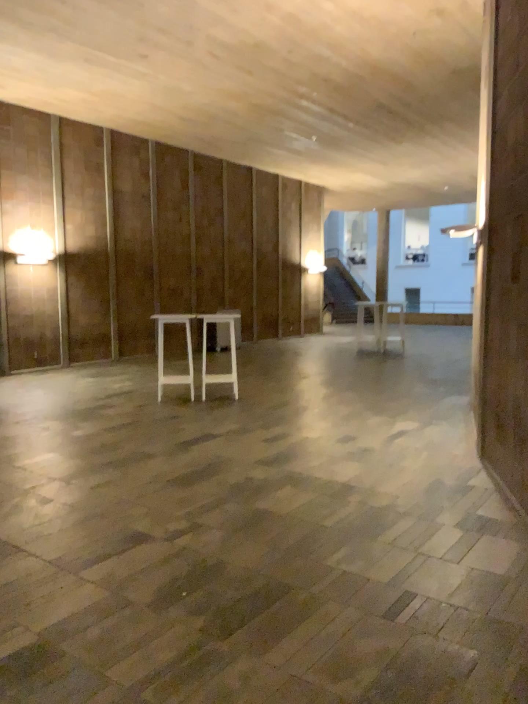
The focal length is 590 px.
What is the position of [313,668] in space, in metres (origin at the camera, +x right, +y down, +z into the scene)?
(0.20, 1.31, 2.42)

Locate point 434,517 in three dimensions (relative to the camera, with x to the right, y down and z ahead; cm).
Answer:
(113, 111, 393)

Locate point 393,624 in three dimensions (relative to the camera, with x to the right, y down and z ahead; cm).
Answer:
(59, 127, 273)

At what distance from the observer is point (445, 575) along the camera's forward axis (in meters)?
3.18

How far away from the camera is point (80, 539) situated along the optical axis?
3639 millimetres

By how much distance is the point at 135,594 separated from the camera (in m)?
2.99

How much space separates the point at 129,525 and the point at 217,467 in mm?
1256

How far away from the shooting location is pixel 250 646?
257 centimetres

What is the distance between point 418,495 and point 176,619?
219cm

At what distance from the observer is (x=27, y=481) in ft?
15.4

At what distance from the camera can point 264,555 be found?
11.2 feet

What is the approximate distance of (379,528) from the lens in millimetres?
3775

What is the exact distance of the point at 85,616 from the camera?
2.80 metres

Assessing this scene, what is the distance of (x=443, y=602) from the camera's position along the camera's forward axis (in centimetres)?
291
